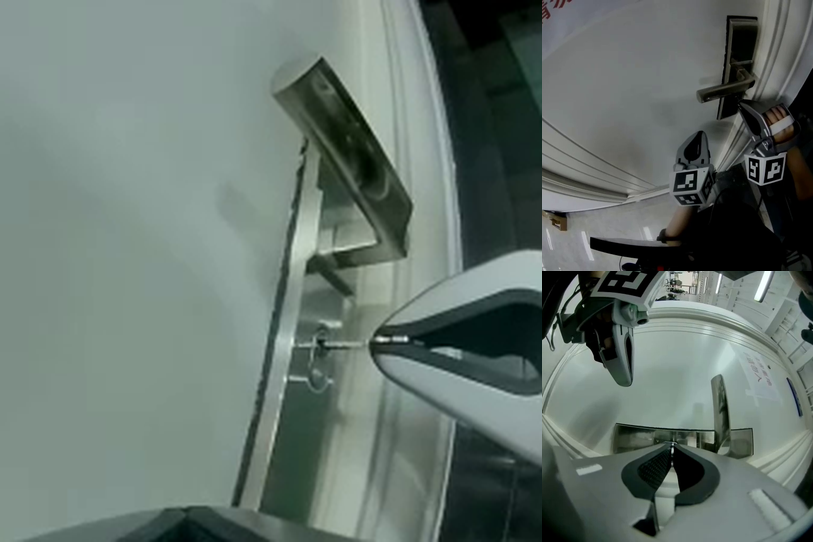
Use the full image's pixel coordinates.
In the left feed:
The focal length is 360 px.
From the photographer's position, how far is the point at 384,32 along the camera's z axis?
0.435 metres

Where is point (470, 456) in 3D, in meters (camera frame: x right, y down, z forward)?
(0.263, 0.220, 0.412)

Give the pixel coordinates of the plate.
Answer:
[287, 369]

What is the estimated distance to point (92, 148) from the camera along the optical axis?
0.431ft

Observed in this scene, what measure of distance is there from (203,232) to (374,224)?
0.310 feet

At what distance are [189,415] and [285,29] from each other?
0.299 metres

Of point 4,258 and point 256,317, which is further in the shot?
point 256,317

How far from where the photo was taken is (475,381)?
6.17 inches

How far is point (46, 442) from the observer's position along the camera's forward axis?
9.7 cm

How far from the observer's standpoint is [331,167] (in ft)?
0.581

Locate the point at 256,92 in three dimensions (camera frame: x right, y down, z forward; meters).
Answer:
(-0.006, -0.115, 0.231)

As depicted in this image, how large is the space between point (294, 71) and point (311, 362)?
0.495 ft

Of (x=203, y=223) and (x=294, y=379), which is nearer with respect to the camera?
(x=203, y=223)

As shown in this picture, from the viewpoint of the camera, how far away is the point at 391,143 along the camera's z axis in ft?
1.125

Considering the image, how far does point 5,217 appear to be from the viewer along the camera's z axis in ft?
0.328

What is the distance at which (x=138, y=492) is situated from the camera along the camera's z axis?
12.1cm

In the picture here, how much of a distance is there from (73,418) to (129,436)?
0.025 meters

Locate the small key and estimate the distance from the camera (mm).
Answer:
(331,345), 229 mm
